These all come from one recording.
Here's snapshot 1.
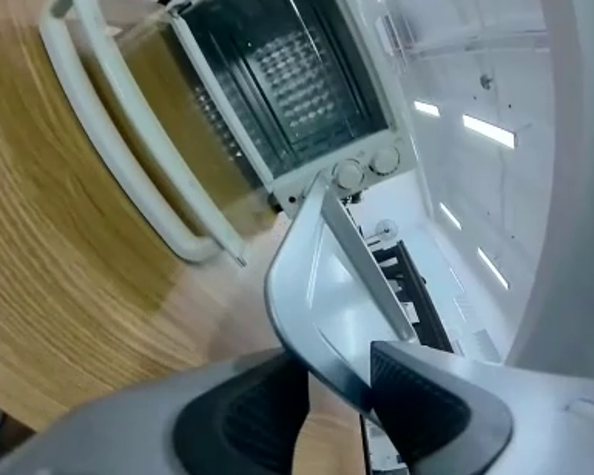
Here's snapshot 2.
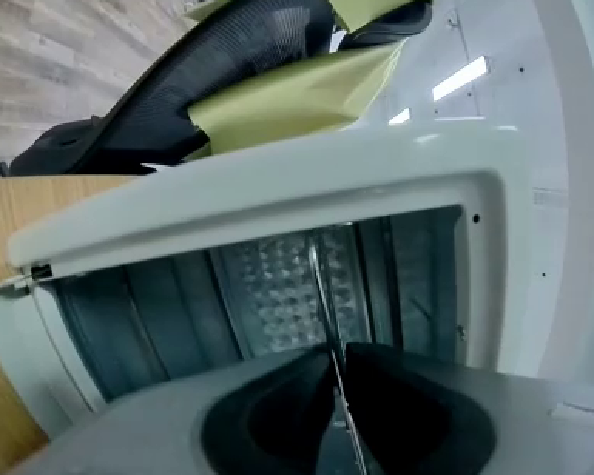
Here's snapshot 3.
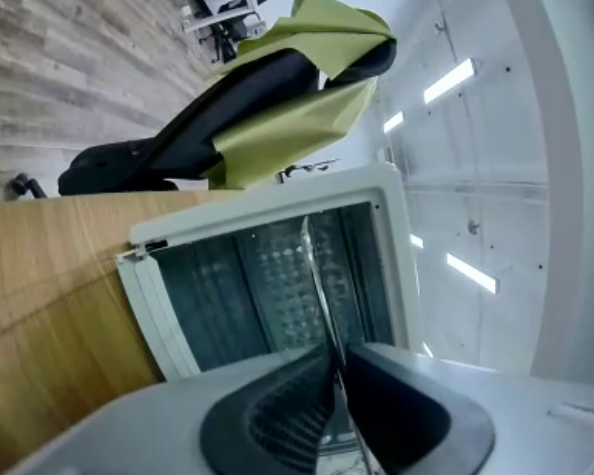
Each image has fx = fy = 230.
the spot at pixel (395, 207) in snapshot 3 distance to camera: 7.1 in.
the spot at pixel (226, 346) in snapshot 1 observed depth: 8.7 in.
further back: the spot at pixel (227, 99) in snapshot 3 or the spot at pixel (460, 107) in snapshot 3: The spot at pixel (460, 107) in snapshot 3.
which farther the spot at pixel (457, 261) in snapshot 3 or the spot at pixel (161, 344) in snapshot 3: The spot at pixel (457, 261) in snapshot 3.
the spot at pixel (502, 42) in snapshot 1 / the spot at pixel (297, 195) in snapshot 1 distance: 152.9 in.
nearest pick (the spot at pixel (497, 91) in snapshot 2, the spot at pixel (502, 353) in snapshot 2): The spot at pixel (502, 353) in snapshot 2.
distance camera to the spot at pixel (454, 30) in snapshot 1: 97.2 in.
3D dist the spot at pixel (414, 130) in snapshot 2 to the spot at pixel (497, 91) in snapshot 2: 139.4 in.
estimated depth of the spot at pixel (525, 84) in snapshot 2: 59.6 in.
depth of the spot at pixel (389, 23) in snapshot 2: 9.1 in.
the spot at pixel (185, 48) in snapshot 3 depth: 76.5 in.
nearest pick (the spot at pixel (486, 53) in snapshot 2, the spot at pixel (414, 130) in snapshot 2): The spot at pixel (414, 130) in snapshot 2.
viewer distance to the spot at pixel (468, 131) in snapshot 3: 107.2 in.
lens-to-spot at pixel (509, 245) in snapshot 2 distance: 2.4 in.
